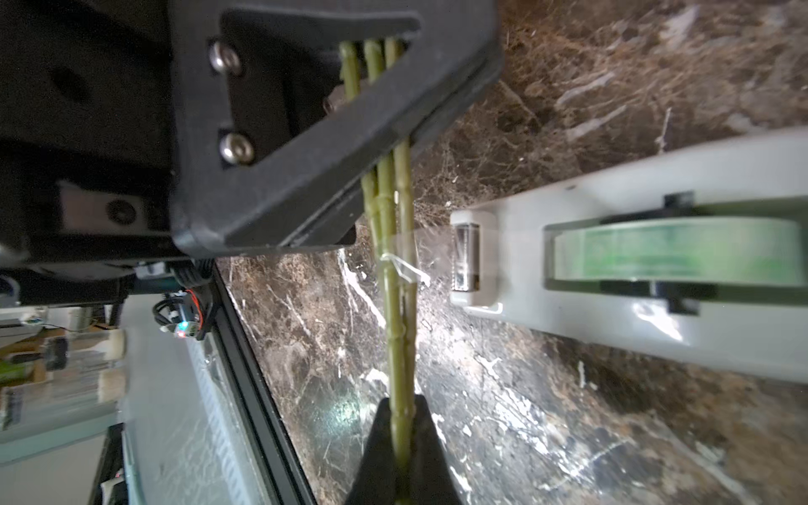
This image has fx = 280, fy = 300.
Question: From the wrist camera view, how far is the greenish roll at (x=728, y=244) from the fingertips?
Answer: around 9.8 centimetres

